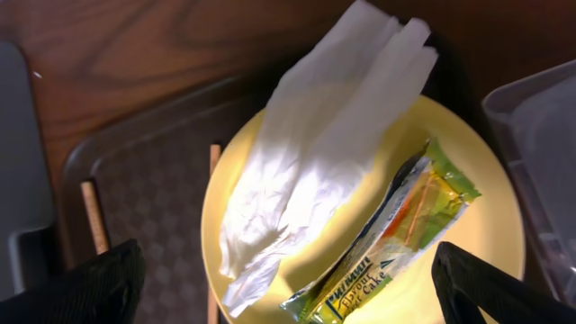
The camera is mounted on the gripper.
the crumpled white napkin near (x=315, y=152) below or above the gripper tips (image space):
Above.
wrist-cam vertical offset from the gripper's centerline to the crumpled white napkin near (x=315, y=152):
0.3 cm up.
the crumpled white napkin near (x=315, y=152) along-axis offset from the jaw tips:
8.9 cm.
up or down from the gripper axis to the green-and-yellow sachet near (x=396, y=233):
Down.
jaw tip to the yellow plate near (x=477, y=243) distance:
14.0 cm.
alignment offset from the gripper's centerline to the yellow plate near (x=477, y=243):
11.5 cm right, then 4.6 cm down.
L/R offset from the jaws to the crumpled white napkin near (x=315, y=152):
1.7 cm right.
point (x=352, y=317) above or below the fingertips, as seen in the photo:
Below.
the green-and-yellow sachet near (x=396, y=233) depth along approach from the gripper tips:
7.0 cm.
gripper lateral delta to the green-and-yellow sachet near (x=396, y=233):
6.6 cm right.
